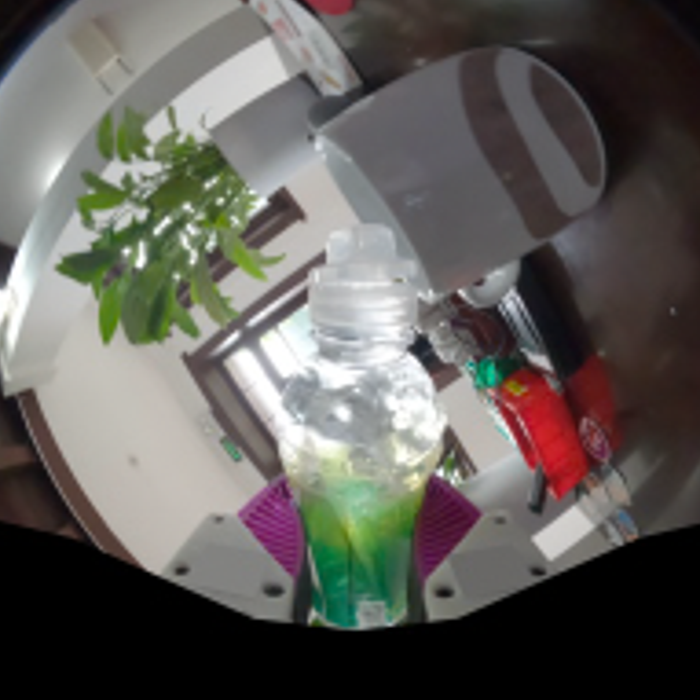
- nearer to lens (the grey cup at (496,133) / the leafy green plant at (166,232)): The grey cup
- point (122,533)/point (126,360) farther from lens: Point (126,360)
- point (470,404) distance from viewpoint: 3.3 m
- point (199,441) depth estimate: 3.4 m
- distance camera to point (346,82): 0.2 m
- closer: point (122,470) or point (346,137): Point (346,137)
